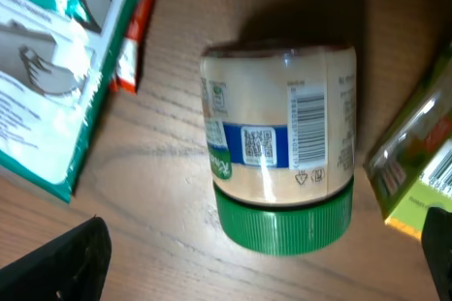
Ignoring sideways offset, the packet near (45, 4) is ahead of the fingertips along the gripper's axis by 3.2 inches.
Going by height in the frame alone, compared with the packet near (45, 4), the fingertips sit lower.
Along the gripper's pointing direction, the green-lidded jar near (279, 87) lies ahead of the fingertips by 1.2 inches.
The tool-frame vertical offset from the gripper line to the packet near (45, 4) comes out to 2.5 inches up.
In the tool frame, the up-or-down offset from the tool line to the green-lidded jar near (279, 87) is 1.5 inches up.
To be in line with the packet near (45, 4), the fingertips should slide 3.9 inches left.
